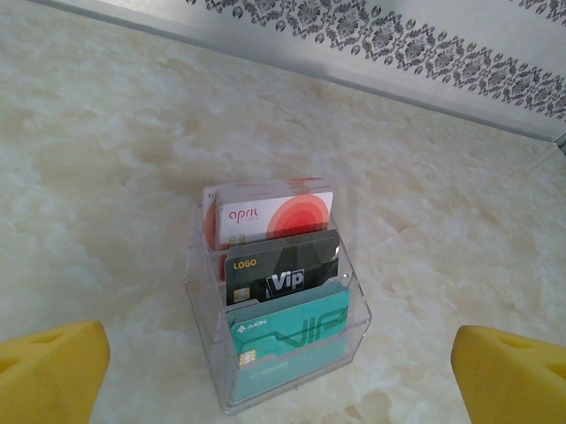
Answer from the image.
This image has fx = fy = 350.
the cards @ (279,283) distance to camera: 23 centimeters
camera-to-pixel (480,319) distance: 34 centimeters
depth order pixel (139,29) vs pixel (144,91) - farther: Pixel (139,29)
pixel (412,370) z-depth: 28 centimeters
